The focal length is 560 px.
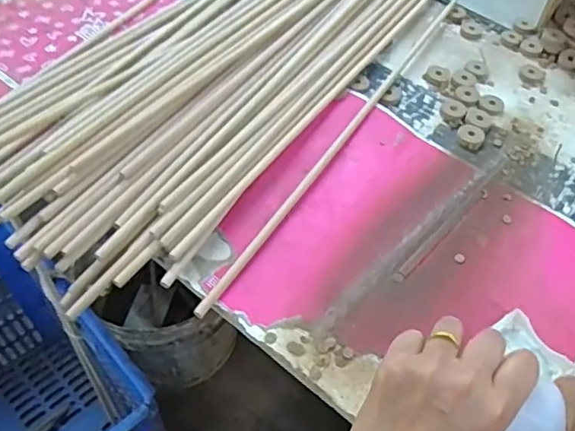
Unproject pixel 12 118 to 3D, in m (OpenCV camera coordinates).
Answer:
(-0.304, -0.108, 0.658)

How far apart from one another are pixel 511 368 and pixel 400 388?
70mm

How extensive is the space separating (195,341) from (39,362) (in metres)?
0.386

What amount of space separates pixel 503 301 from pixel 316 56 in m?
0.401

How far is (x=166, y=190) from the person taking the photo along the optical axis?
591 mm

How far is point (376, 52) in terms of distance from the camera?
0.793 meters

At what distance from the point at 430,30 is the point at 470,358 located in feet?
2.122

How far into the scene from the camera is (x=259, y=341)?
52.8cm

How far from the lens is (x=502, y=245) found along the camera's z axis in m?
0.608

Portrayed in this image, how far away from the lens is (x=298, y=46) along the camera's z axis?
75.7 cm

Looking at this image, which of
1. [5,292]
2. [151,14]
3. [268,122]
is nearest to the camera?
[268,122]

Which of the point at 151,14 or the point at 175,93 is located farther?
the point at 151,14

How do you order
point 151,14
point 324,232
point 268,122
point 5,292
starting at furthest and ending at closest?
1. point 5,292
2. point 151,14
3. point 268,122
4. point 324,232

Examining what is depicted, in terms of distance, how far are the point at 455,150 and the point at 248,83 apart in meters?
0.274

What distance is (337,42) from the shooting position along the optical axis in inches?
30.48

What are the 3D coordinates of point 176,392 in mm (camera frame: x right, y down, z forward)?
(-214, 344, 1125)

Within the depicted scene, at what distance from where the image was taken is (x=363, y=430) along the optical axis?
1.086ft

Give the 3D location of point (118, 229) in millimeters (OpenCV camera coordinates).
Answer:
(-164, 13, 570)

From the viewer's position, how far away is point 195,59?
0.718m

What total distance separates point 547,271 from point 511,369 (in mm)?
297

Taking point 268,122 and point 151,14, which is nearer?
point 268,122

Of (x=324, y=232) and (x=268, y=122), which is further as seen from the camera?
(x=268, y=122)

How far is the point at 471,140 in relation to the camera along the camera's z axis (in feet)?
2.317
